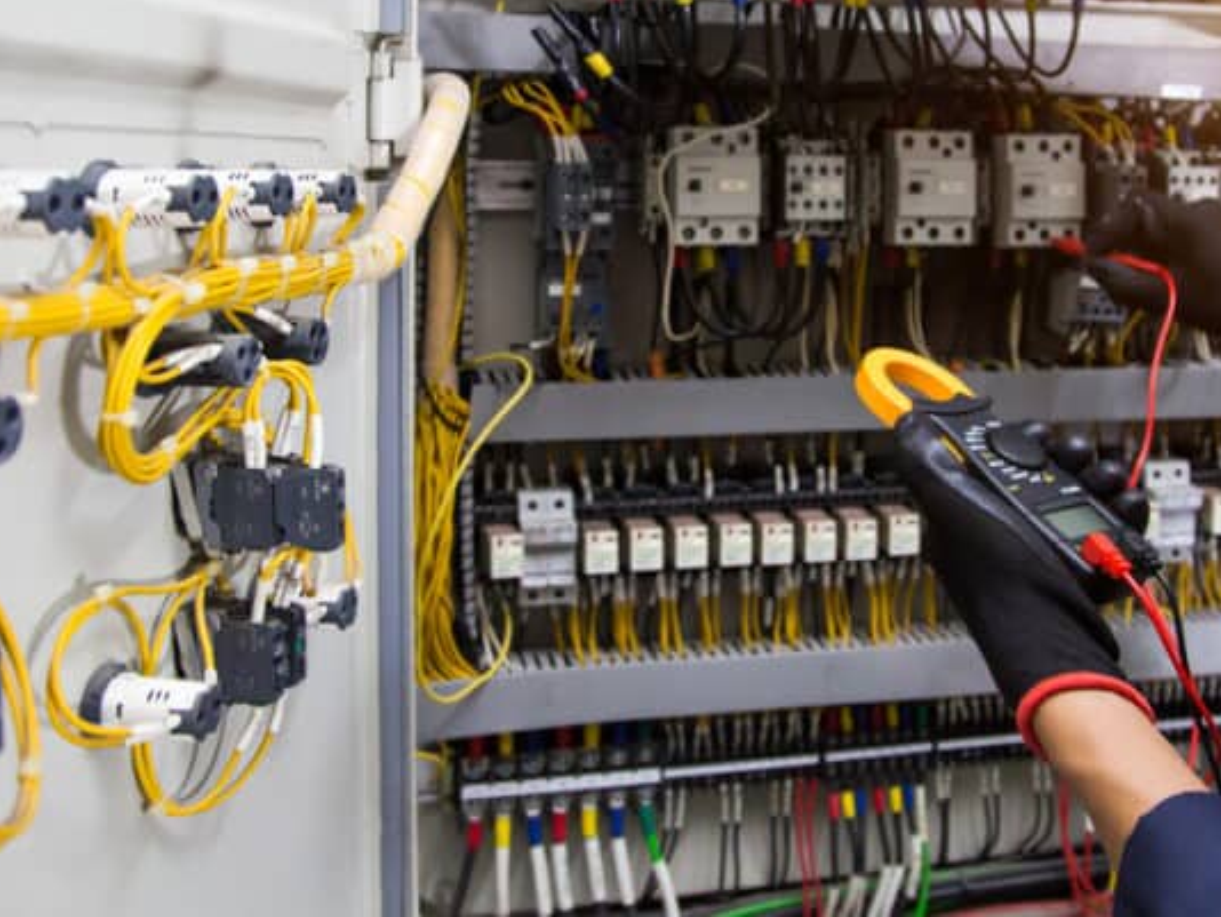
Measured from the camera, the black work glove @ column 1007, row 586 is ninety-one centimetres away.
